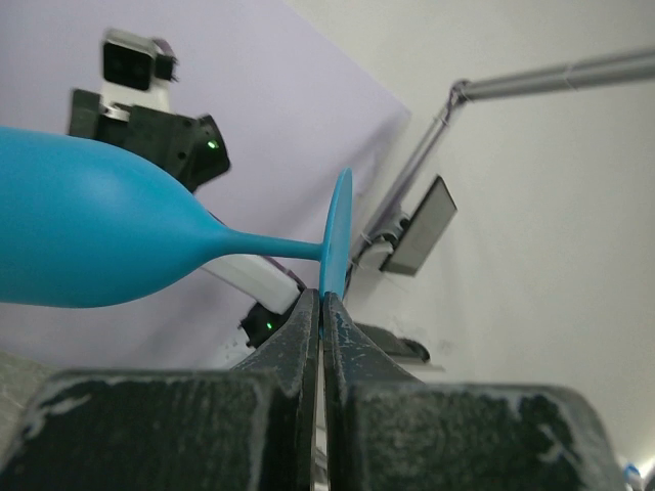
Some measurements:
Taking depth into account, what's the distance between the point at [519, 274] and the point at [15, 385] in cm? 128.0 centimeters
From where this photo was taken, how far away is the point at [37, 106] in cm? 70.6 centimeters
Along the viewing direction, how far away is the point at [15, 385] in cm? 70.4 centimeters
What distance is the point at [413, 90] from the camera at in cm? 96.2 centimeters
Estimate how far from the lens the point at [519, 274] is. Report lengths in cm. 123.6 centimeters
What is the distance between the camera and the point at [105, 62] in cm? 34.9 centimeters
What's the distance between the point at [596, 96] and the point at [37, 106] in cm? 141.4 centimeters
